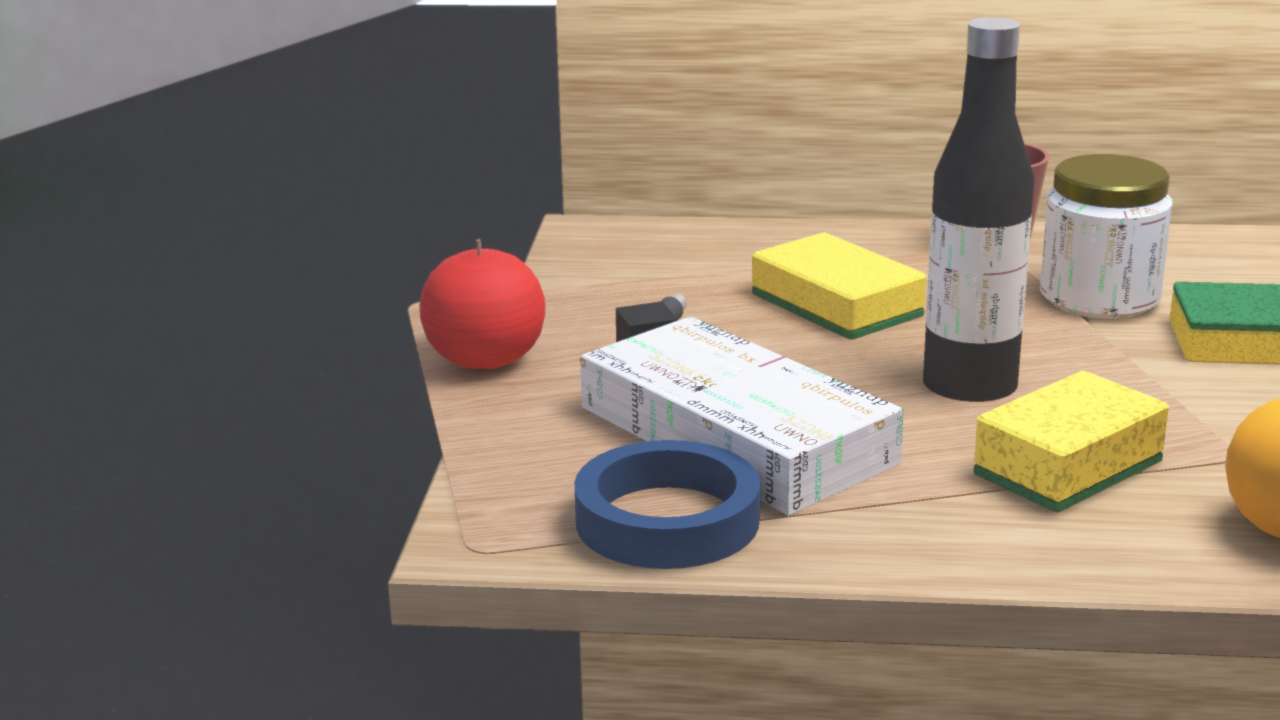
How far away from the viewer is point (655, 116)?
1563 mm

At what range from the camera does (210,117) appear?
176.54 inches

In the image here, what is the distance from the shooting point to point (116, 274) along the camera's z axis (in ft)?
11.432

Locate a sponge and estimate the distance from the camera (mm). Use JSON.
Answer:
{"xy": [1070, 440], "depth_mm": 955}

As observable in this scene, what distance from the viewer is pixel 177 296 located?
132.77 inches

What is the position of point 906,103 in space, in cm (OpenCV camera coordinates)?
(23.5, -22.6, 153.7)

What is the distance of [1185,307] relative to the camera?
45.14 inches

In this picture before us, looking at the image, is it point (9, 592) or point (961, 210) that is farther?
point (9, 592)

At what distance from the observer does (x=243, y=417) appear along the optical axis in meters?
2.882

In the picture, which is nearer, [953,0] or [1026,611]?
[1026,611]

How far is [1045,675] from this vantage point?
176.7cm

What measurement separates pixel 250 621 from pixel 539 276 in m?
1.188

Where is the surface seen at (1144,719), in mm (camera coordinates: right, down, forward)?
(514, 367, 1778)

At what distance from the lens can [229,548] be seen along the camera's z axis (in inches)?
98.22

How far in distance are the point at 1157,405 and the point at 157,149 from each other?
3605 millimetres

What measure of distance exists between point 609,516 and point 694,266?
0.426m

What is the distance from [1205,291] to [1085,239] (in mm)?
86

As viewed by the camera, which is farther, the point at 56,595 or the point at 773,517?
the point at 56,595
